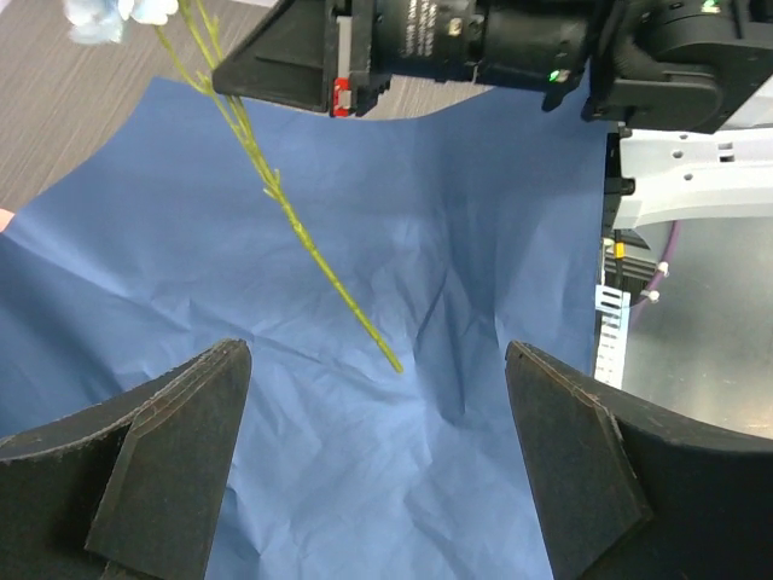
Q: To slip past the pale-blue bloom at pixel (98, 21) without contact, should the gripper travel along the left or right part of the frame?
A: right
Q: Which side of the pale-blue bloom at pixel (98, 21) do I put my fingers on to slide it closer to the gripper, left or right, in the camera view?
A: left
